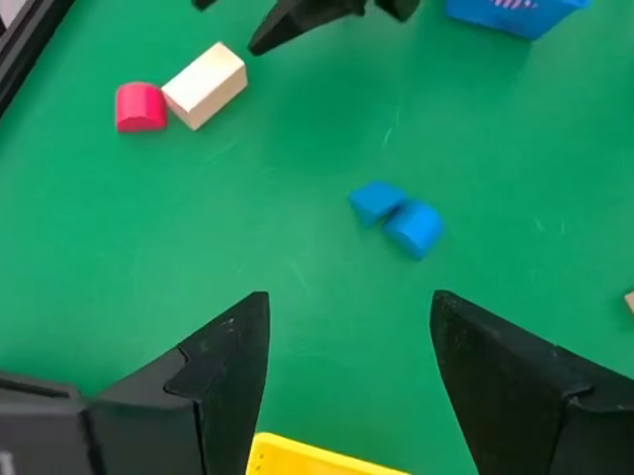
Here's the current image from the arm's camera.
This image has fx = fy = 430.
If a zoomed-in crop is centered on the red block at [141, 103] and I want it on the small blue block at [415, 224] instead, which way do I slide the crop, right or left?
Right.

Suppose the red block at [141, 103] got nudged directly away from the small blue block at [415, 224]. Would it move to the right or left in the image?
Left.

